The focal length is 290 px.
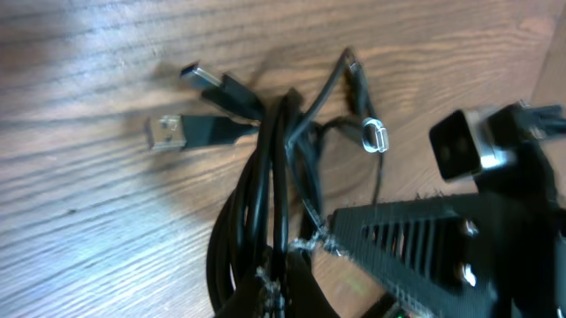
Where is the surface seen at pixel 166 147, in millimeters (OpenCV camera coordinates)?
(-58, -6, 142)

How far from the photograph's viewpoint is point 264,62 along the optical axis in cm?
16.4

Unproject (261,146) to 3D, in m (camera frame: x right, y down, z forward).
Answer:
(-0.008, -0.005, 0.107)

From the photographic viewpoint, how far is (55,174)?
117mm

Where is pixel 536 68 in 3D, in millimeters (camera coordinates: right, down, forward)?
(504, -182, 568)

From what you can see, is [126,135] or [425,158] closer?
[126,135]

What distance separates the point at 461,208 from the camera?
0.456 feet

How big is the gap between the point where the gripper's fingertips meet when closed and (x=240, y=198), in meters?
0.025

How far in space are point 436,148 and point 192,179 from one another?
0.535 feet

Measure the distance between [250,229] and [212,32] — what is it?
98mm

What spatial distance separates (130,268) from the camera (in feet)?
0.504

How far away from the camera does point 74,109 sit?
0.375ft

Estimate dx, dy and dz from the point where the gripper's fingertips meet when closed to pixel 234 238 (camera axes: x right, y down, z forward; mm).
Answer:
(-16, -7, 2)

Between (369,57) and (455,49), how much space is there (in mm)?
157

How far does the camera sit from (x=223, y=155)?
6.60 inches

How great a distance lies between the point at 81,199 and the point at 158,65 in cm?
6.9

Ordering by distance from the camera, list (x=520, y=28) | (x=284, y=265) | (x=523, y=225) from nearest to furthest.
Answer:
(x=284, y=265)
(x=523, y=225)
(x=520, y=28)

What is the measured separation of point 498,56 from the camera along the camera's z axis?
0.408m

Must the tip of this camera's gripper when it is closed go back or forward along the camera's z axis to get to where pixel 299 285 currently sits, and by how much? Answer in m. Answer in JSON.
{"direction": "back", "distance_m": 0.029}

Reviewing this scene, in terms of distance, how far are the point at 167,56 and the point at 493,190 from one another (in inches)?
7.47

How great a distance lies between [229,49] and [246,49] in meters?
0.010

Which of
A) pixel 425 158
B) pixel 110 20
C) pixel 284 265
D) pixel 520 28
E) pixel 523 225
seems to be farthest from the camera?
pixel 520 28

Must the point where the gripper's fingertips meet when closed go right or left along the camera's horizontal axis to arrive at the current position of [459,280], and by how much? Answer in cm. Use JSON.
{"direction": "right", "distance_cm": 8.1}

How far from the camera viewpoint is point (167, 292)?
0.175m

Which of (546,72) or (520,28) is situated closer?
(520,28)

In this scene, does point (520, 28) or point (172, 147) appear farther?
point (520, 28)

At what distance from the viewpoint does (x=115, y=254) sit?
0.146 metres
